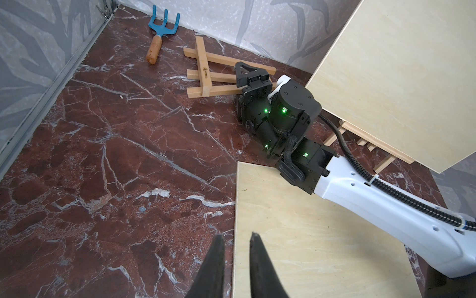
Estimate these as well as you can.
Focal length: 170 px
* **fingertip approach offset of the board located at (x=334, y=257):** 15.4 centimetres
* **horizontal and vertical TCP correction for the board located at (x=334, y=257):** 20.6 centimetres to the right, 26.2 centimetres down
